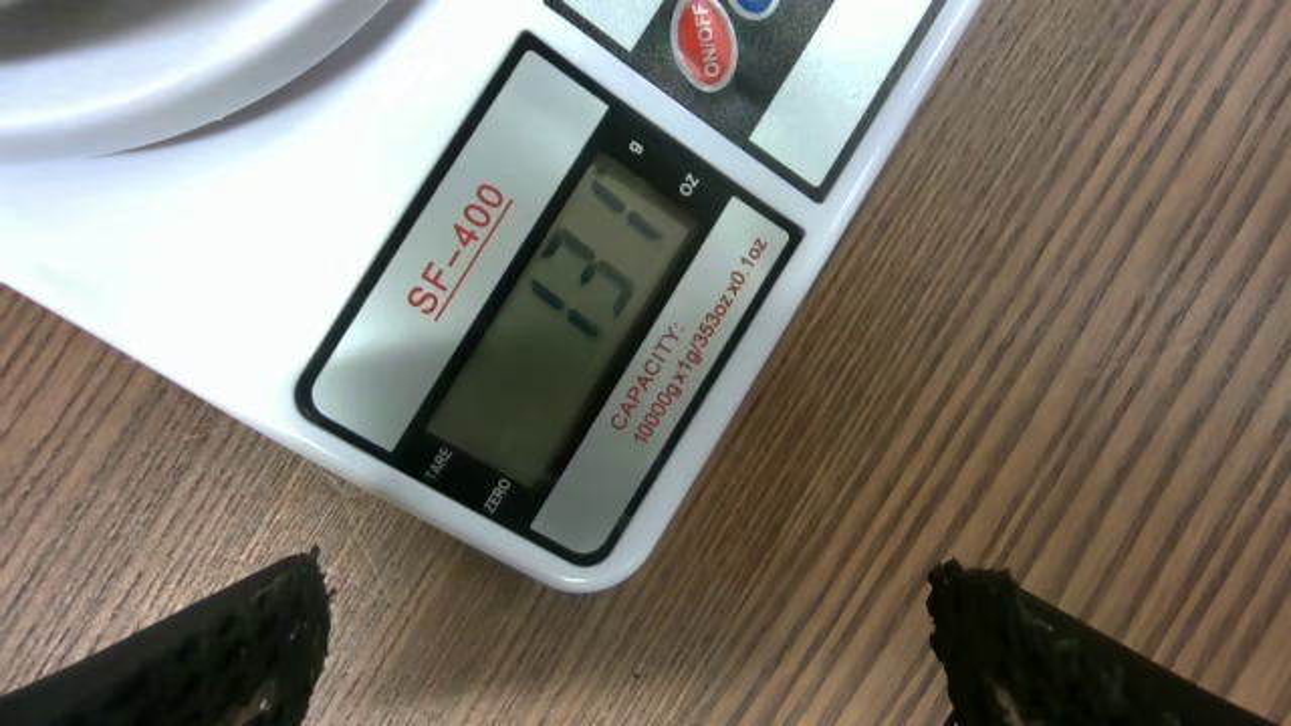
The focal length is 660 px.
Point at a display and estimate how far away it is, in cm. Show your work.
Position in the image: (513, 410)
Opposite edges: (483, 461), (653, 189)
Size in pixels = sqrt((653 - 483)^2 + (461 - 189)^2) = 321 px
Real size: about 5.1 cm
Depth = focal length * real size / size in pixels = 660 * 5.1 / 321 = 10.5 cm
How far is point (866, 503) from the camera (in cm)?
13.0
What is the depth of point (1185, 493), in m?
0.137
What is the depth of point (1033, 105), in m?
0.132
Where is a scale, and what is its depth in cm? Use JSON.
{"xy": [464, 265], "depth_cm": 10.1}
